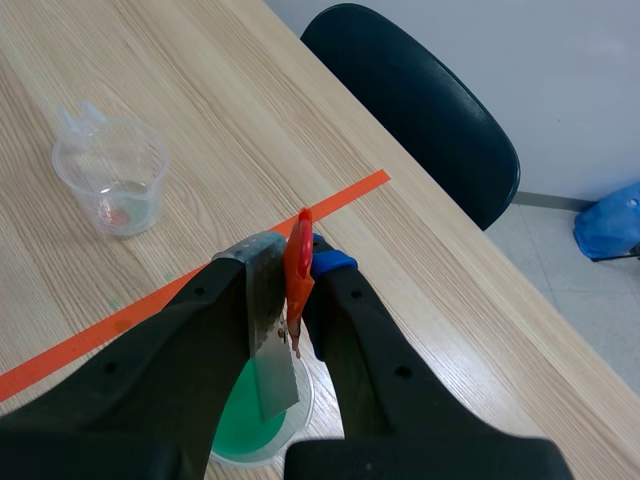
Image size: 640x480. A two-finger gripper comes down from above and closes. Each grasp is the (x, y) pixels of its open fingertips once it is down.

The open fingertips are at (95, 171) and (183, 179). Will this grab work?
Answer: Yes

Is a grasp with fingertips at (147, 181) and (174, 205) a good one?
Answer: Yes

